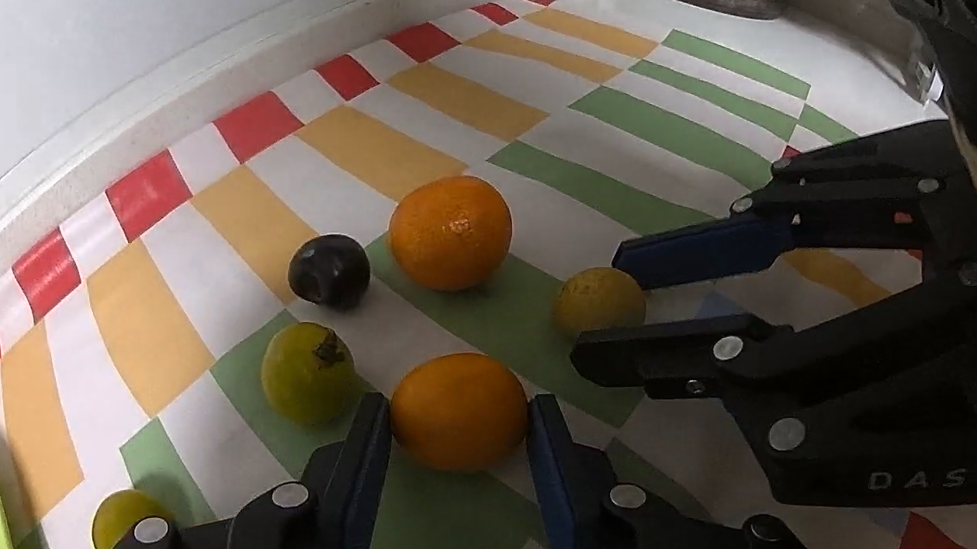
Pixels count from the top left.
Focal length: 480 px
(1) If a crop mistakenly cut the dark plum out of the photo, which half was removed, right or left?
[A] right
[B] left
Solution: B
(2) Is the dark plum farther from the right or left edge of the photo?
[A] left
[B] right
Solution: B
